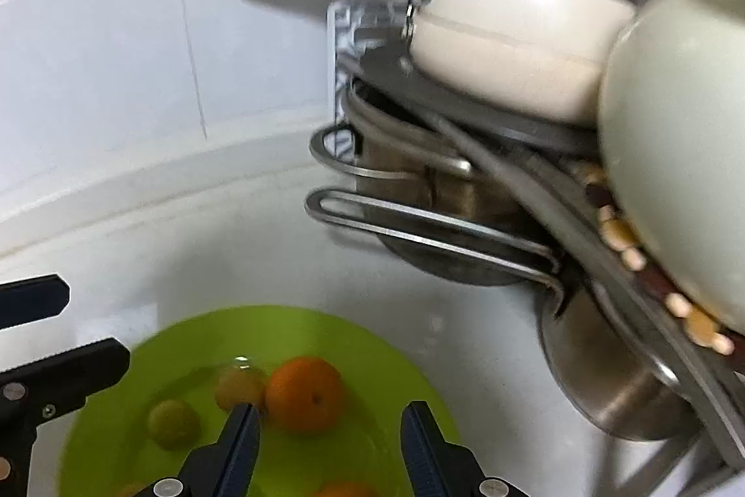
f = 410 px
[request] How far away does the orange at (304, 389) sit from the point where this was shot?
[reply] roughly 20.2 cm
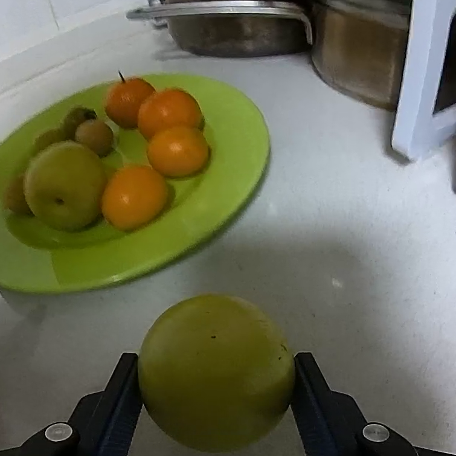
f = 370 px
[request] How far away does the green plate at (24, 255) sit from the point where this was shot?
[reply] roughly 19.6 cm
